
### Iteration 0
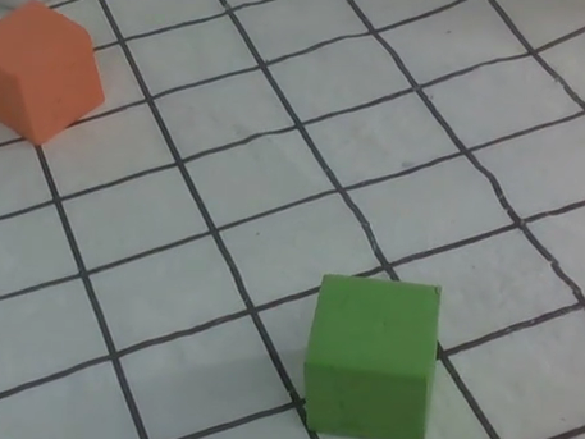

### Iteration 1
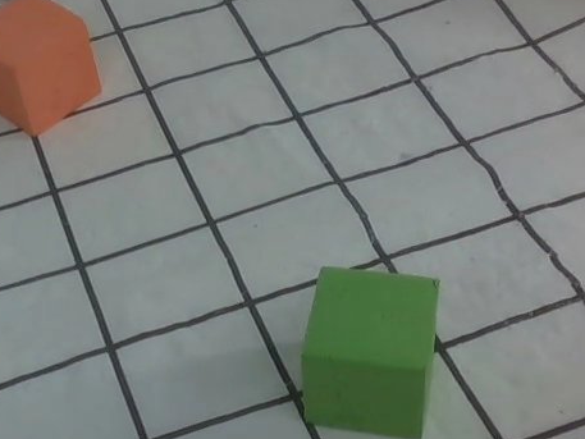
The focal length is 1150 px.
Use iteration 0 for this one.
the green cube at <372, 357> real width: 3.5 cm
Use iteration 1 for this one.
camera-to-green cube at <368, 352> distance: 32.0 cm
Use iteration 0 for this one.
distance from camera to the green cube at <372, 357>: 32.1 cm
